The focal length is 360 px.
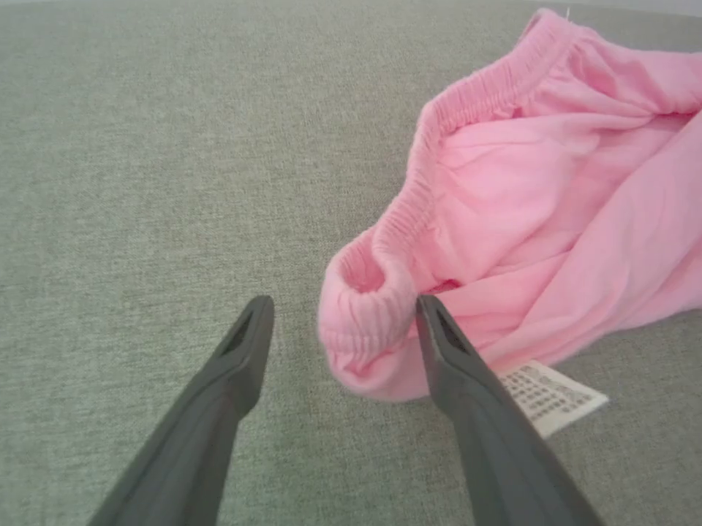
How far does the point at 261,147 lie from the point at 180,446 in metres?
0.150

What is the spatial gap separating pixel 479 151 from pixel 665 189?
0.082 meters

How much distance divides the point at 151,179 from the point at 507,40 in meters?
0.263

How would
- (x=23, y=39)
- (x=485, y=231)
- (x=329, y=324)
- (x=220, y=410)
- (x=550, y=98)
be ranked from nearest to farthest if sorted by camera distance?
(x=220, y=410) → (x=329, y=324) → (x=485, y=231) → (x=550, y=98) → (x=23, y=39)

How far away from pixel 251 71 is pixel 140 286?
14.5 centimetres

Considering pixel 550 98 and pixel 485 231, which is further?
pixel 550 98

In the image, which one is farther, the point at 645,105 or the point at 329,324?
the point at 645,105

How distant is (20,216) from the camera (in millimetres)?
152

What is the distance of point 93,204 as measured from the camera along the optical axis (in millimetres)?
157

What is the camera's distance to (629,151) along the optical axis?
0.574 feet

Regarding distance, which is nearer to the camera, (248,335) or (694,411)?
(248,335)

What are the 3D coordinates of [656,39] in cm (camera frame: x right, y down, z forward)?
(26.8, -19.8, 30.0)

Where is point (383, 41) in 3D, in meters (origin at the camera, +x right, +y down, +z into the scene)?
(0.022, -0.151, 0.246)

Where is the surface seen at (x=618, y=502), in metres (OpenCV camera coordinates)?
(0.097, 0.087, 0.119)

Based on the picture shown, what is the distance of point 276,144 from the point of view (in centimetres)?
18.2

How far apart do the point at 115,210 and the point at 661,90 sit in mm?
276

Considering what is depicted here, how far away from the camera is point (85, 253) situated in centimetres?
14.5

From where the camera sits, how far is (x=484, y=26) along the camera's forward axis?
27.5 centimetres

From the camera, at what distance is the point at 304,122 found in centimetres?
19.2

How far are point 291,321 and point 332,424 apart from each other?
4.1cm

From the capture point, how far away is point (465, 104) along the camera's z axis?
15.7 centimetres

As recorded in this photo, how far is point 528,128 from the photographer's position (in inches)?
6.08

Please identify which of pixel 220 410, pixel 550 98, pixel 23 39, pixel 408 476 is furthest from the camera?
pixel 23 39
